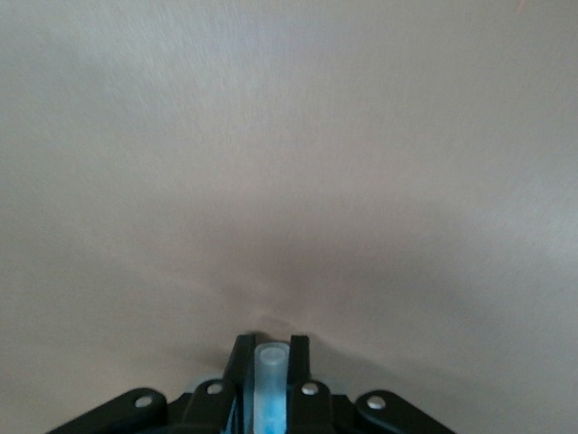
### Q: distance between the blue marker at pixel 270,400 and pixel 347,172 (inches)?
Approx. 3.6 in.

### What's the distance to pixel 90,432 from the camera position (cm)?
Approx. 9.7 cm.

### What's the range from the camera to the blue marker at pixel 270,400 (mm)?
Approx. 148 mm.

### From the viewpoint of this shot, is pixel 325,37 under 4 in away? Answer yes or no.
No.

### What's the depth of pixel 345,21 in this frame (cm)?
Approx. 14.9 cm.

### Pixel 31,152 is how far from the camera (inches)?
Approx. 6.3 in.

